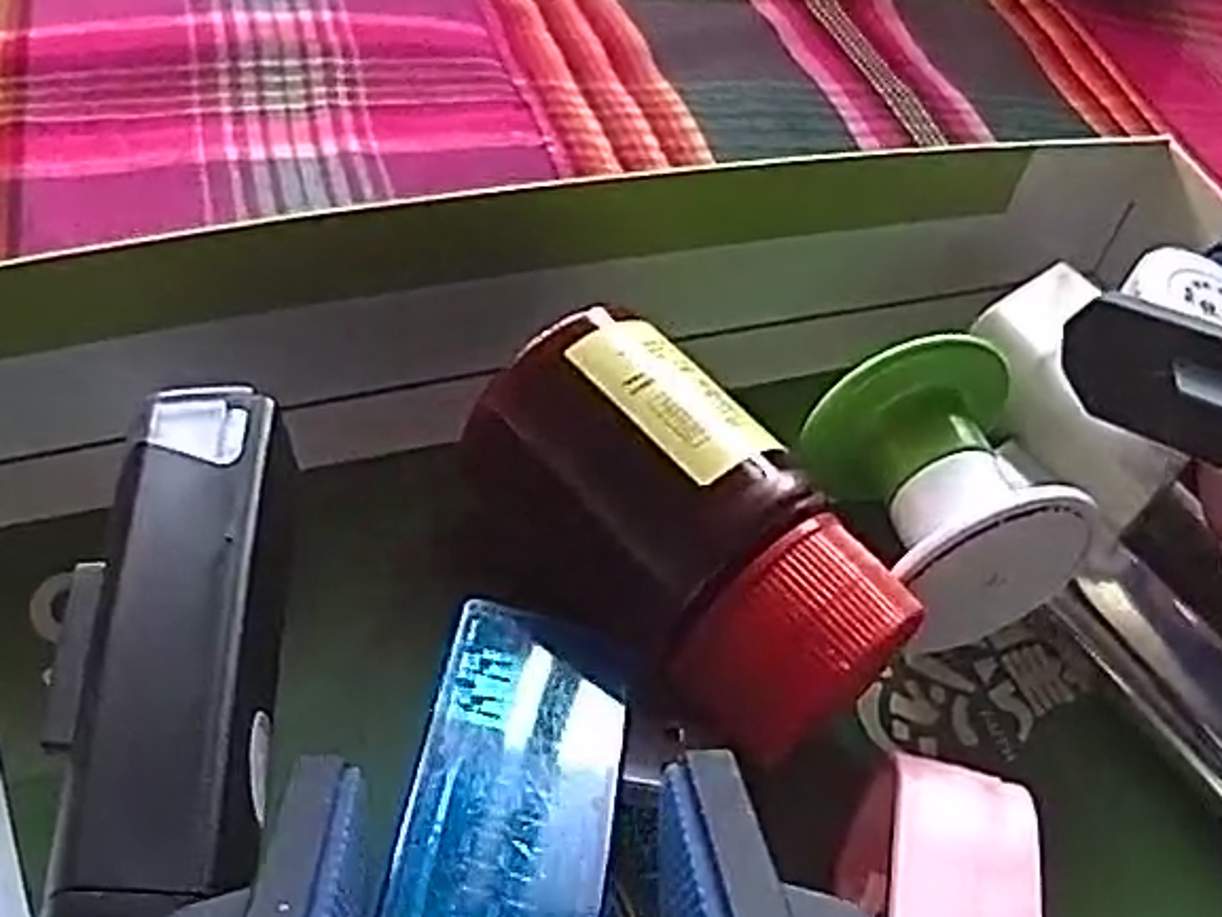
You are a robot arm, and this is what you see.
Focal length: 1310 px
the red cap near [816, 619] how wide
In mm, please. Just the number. 27
